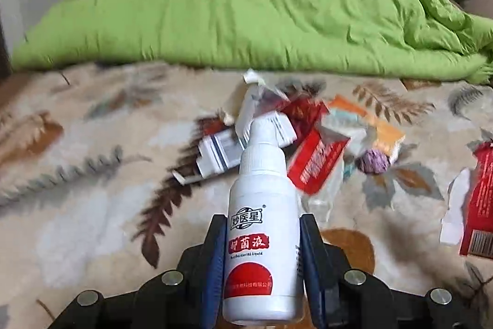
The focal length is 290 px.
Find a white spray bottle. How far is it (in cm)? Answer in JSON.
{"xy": [262, 291], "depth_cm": 8.5}
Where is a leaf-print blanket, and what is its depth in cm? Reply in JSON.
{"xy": [57, 197], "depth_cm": 23.8}
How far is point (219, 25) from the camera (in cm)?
49.9
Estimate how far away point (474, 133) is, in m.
0.388
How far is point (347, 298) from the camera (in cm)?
7.3
